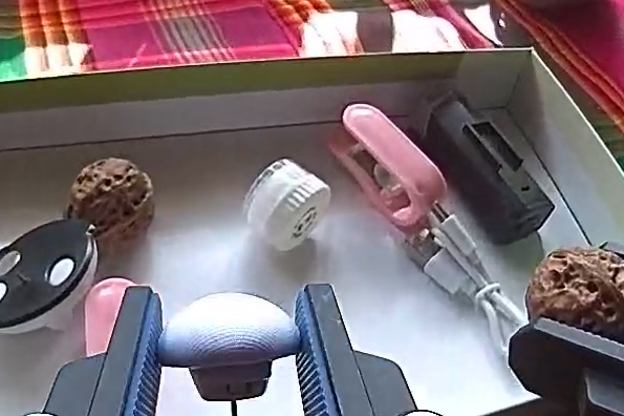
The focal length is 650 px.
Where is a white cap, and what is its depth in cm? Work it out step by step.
Position in the image: (287, 202)
Edges: (262, 241), (306, 171)
Span in pixels = √((306 − 262)² + (241 − 171)²) = 83 px
Physical span ≈ 2.7 cm
Depth = focal length × physical span / span in pixels = 650 × 2.7 / 83 = 21.1 cm
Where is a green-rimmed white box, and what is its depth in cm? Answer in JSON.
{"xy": [226, 77], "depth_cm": 24.4}
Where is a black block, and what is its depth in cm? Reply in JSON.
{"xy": [489, 167], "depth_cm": 22.9}
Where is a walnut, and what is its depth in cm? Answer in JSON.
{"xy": [585, 287], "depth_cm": 12.3}
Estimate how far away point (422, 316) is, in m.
0.207
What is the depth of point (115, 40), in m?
0.304
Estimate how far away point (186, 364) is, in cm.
10.6
